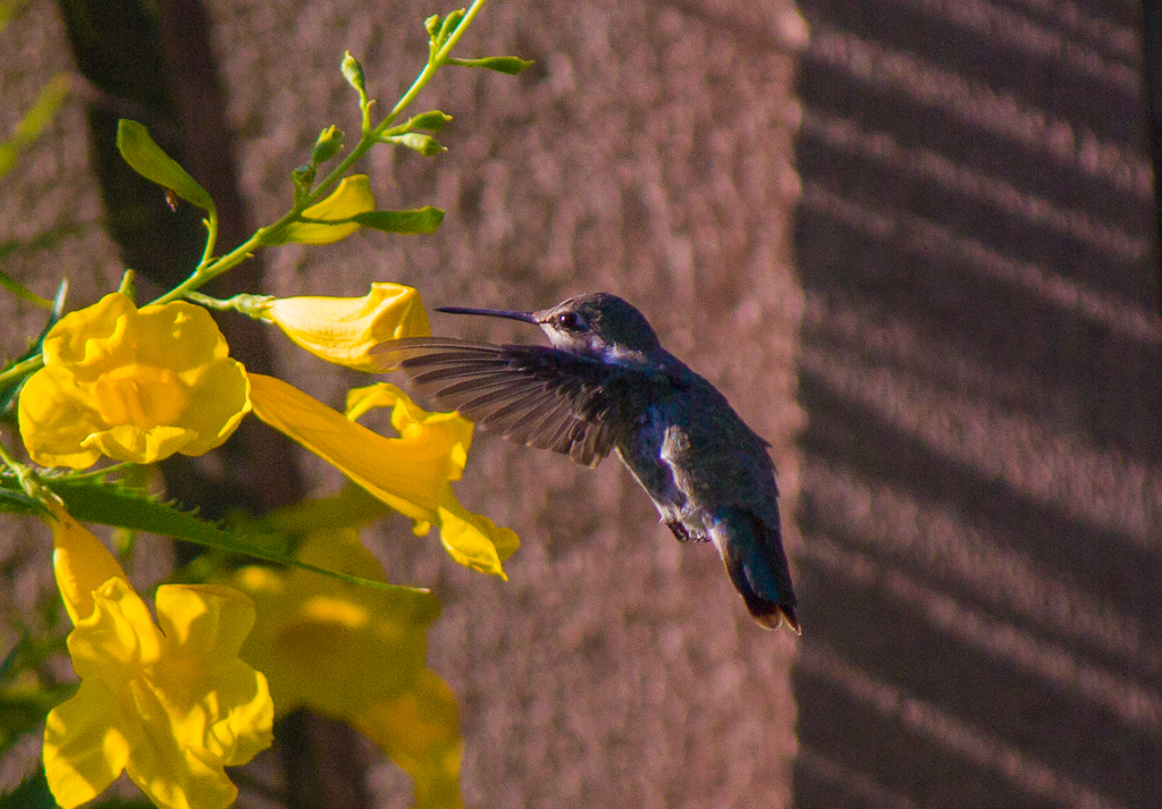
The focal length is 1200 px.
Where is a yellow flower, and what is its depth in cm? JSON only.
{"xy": [394, 461], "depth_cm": 20.7}
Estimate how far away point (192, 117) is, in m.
0.34
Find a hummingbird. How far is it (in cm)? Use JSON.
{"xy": [625, 421], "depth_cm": 25.7}
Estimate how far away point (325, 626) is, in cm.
24.1
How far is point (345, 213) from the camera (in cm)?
19.1
